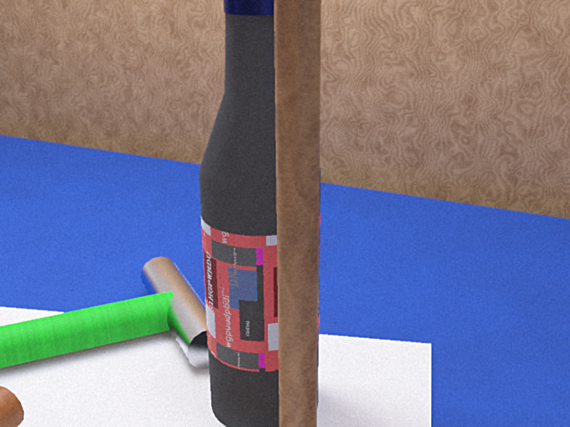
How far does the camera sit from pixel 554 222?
0.67 m

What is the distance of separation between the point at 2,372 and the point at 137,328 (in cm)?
8.3

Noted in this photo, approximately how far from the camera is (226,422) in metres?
0.41

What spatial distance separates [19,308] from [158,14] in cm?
39.5

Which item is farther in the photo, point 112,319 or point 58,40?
point 58,40

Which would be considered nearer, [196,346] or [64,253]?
[196,346]

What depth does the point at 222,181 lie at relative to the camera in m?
0.36

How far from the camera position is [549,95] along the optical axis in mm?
672

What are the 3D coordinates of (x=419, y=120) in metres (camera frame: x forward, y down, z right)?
(0.730, -0.089, 0.128)

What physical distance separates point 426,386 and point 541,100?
1.114 ft

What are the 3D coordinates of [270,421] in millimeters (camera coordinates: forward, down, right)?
(400, 108, -8)

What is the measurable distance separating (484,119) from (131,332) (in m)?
0.39

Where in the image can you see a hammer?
(117, 321)

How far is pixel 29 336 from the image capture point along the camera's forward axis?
45.7 cm

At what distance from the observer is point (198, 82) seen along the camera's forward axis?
2.688ft

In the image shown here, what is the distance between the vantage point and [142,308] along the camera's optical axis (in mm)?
484

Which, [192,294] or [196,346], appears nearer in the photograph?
[196,346]

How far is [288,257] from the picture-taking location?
31.2 cm
